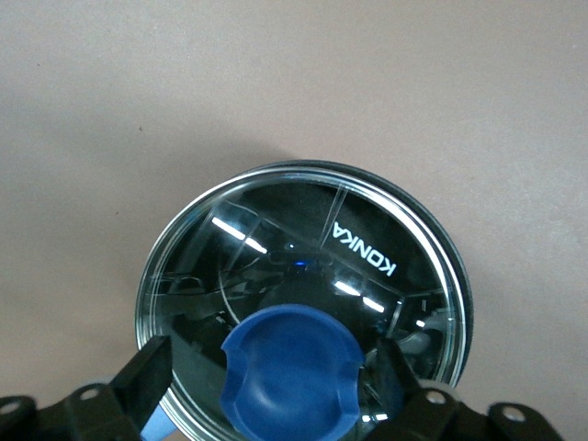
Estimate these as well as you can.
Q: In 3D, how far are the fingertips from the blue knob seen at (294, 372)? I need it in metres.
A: 0.026
